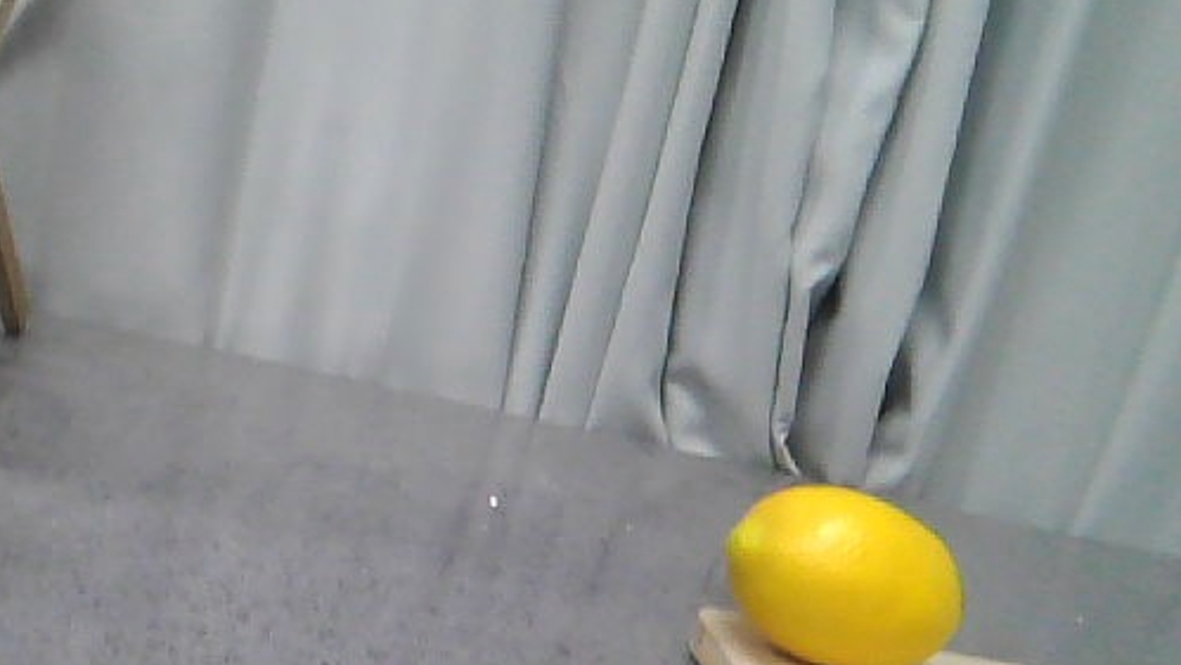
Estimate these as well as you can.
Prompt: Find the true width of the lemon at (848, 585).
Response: 8.3 cm, roughly.

